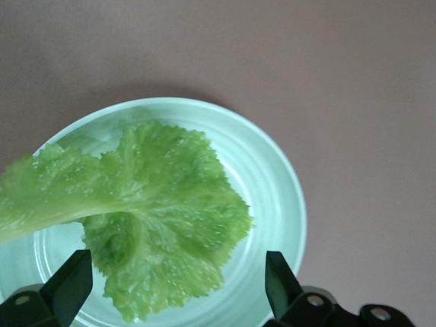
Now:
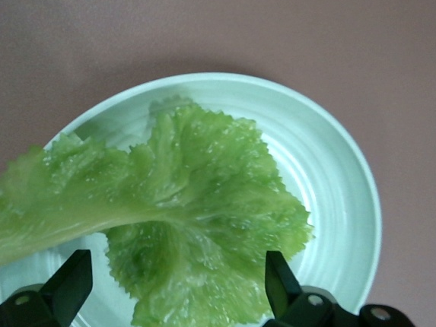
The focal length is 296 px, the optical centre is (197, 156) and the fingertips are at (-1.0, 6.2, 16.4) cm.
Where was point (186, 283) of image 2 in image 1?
[146, 261]
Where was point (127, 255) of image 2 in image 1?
[100, 240]
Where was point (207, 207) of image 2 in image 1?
[164, 201]
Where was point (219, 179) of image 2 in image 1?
[175, 179]
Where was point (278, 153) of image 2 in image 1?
[224, 158]
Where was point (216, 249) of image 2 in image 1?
[172, 235]
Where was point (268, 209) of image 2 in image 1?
[214, 203]
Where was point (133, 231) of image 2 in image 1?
[104, 220]
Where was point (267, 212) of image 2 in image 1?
[213, 205]
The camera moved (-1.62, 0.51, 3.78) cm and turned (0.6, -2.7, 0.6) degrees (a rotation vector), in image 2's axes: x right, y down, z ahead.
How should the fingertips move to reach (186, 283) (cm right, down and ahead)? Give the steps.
Same point in image 1: (146, 261)
Lens distortion: small
With the camera's turn undone = (146, 261) rotated by (-0.6, 2.7, -0.6) degrees = (161, 264)
Shift in x = 161 - 186 = -25 px
Pixels from centre = 161 - 197 = -36 px
Depth = (focal length × move right - pixels from centre × move ahead) / shift = (296 × (-1.62) - (-36) × 3.78) / (-25) = (-479.52 - (-136.08)) / (-25) = -343.44 / (-25) = 13.7 cm
Right of the camera = (x - centre x) × depth / focal length = (186 - 197) × 13.7 / 296 = -0.5 cm
Down from the camera = (y - centre y) × depth / focal length = (283 - 156) × 13.7 / 296 = 5.9 cm
Offset = (right, down, depth) - fingertips = (-0.5, 5.9, 13.7) - (-1.0, 6.2, 16.4) = (0.5, -0.3, -2.7) cm
Would closing now pinch that exact spot? maybe
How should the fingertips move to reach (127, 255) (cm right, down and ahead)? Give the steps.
Same point in image 1: (100, 240)
Lens distortion: small
With the camera's turn undone = (100, 240) rotated by (-0.6, 2.7, -0.6) degrees = (116, 243)
Shift in y = 243 - 255 = -12 px
Pixels from centre = 243 - 156 = 87 px
Depth = (focal length × move down - pixels from centre × move ahead) / shift = (296 × 0.51 - 87 × 3.78) / (-12) = (150.96 - 328.86) / (-12) = -177.9 / (-12) = 14.8 cm
Right of the camera = (x - centre x) × depth / focal length = (127 - 197) × 14.8 / 296 = -3.5 cm
Down from the camera = (y - centre y) × depth / focal length = (255 - 156) × 14.8 / 296 = 5.0 cm
Offset = (right, down, depth) - fingertips = (-3.5, 5.0, 14.8) - (-1.0, 6.2, 16.4) = (-2.5, -1.2, -1.6) cm
Would closing now pinch that exact spot? maybe
